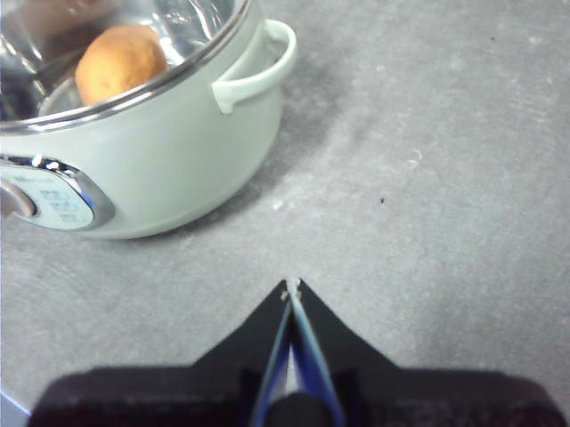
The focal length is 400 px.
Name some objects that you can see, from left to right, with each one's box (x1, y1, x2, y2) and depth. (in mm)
light green electric pot: [0, 0, 297, 238], 253 mm
orange round fruit: [75, 25, 167, 105], 307 mm

